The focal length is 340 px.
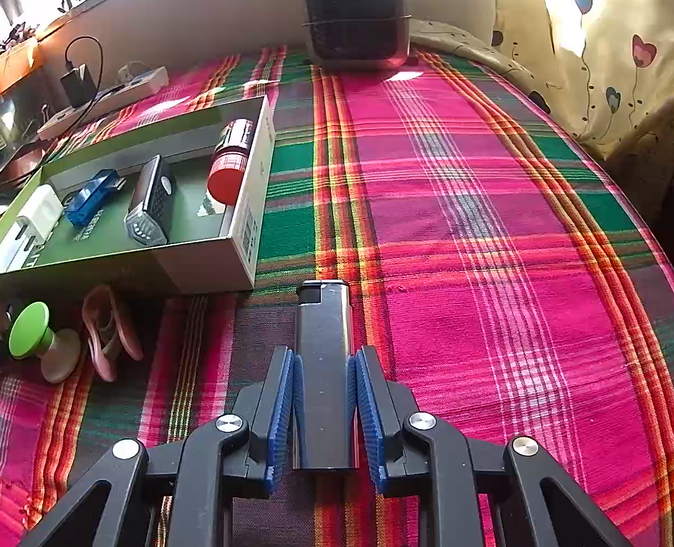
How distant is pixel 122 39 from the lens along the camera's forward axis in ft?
1.429

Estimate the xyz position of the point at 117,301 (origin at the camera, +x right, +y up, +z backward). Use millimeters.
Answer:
(-105, -14, -139)

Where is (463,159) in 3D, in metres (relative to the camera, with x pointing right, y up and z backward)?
(0.086, 0.077, -0.211)

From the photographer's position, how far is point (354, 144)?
0.230 m

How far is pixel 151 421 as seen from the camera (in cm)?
11.8

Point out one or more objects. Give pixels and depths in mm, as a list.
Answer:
- grey lighter [323, 338]: 126 mm

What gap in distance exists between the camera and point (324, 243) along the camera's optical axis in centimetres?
17.1

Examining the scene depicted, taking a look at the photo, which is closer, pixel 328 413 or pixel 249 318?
pixel 328 413

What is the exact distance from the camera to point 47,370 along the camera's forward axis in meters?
0.129

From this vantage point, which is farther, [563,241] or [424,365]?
[563,241]

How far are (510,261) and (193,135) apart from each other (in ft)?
0.773

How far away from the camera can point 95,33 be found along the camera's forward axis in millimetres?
413

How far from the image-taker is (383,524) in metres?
0.090

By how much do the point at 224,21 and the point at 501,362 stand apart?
2.030 feet

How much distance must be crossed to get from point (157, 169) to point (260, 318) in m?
0.123

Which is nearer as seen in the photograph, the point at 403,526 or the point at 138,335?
the point at 403,526

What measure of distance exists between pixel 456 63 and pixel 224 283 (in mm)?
393

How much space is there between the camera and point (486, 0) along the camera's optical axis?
0.368 m
